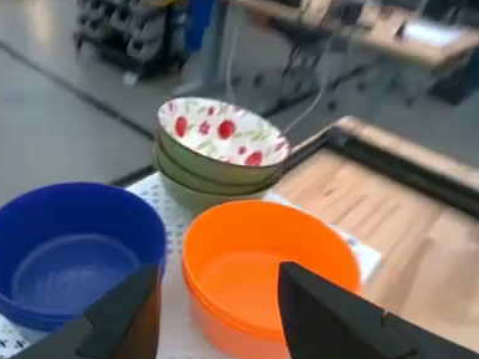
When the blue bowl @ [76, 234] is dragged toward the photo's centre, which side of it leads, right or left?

Right

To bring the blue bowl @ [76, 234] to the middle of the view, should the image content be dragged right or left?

Right

